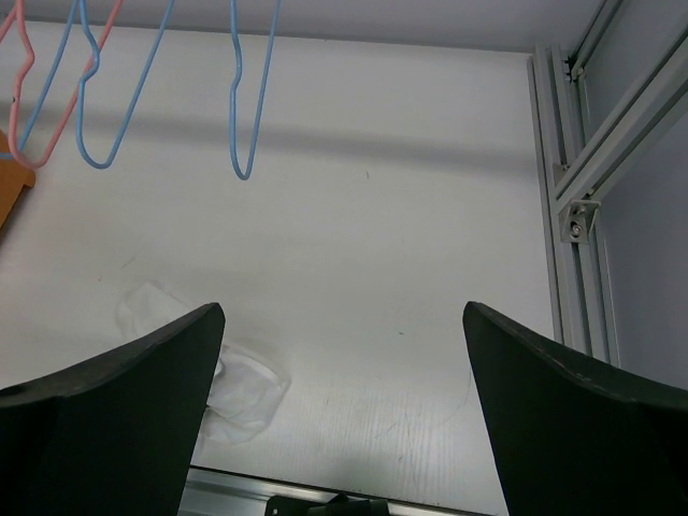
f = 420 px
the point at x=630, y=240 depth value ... 0.52 m
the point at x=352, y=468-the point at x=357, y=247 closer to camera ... the point at x=352, y=468
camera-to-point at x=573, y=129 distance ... 0.61 m
